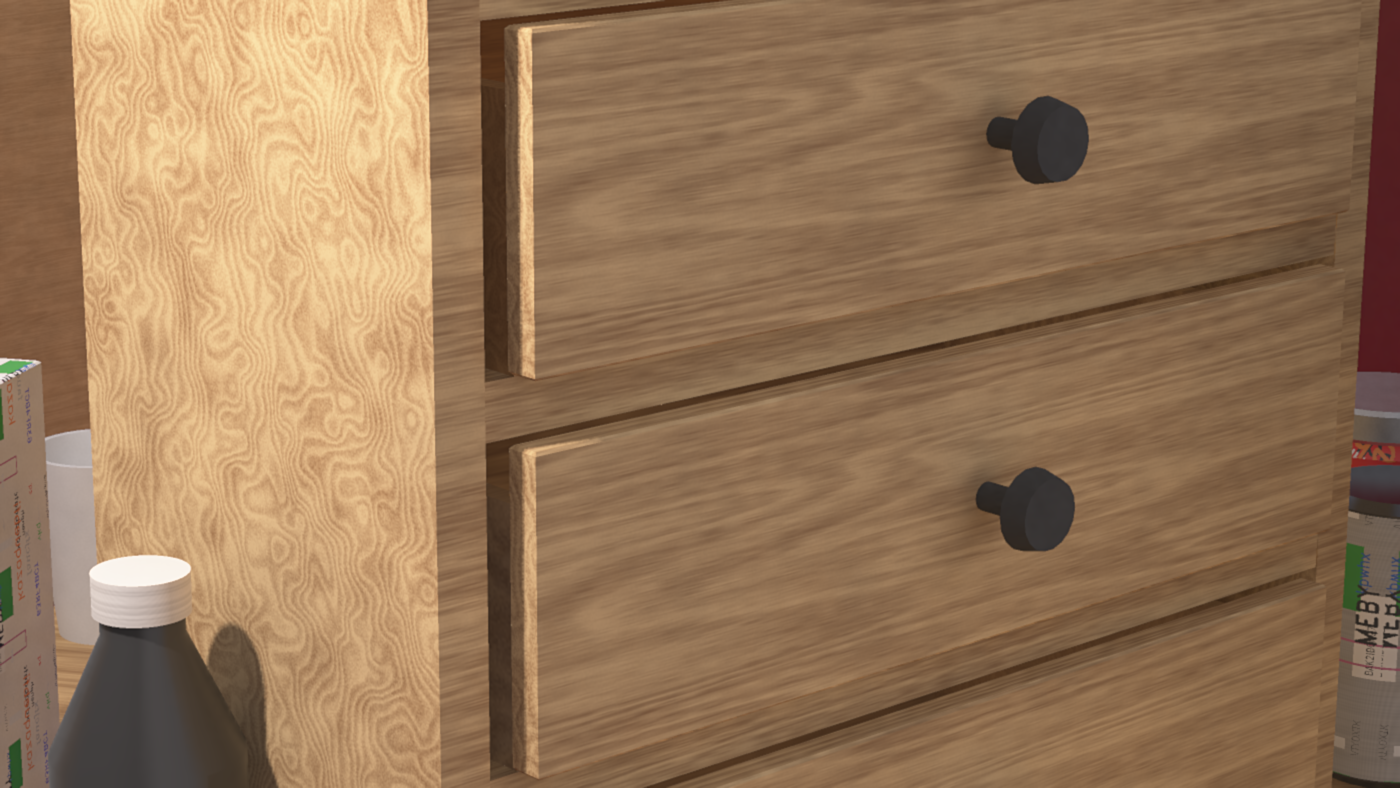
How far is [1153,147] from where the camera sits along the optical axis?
1018 mm

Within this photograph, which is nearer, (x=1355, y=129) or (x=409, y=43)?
(x=409, y=43)

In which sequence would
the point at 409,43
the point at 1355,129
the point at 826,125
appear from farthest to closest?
the point at 1355,129
the point at 826,125
the point at 409,43

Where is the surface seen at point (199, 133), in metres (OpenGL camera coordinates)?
(-0.150, 0.078, -0.916)

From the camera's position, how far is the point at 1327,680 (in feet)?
3.828

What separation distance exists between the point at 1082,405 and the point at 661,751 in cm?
19.4

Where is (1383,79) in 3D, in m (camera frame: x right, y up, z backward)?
(0.363, 0.167, -1.618)

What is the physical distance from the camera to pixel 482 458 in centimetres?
86.4

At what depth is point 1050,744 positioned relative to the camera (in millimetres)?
1043

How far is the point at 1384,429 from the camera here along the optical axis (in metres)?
1.294

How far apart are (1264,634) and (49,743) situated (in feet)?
1.467

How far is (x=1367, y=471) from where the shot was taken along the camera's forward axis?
4.154 feet

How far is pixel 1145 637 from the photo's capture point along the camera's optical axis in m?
1.075

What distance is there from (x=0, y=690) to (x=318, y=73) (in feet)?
1.057

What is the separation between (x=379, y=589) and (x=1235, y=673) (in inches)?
14.39

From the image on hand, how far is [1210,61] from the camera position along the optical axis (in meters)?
1.029

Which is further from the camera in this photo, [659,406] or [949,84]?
[659,406]

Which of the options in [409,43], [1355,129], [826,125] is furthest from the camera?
[1355,129]

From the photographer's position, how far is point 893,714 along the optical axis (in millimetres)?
1000

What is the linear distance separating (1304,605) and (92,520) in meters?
0.566

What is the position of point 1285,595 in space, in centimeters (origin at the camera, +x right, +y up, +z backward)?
(21.5, -7.4, -112.1)

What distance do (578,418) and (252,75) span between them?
0.138m

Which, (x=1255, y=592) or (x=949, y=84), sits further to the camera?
(x=1255, y=592)
